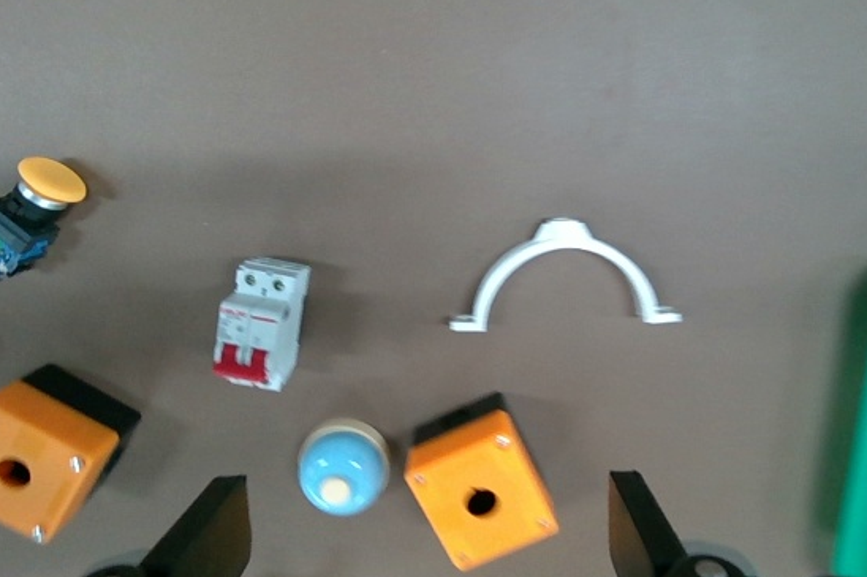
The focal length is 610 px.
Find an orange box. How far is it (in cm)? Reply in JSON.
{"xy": [477, 487], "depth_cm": 38.8}
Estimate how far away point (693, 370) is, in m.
0.439
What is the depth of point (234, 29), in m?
0.386
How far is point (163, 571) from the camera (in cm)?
11.3
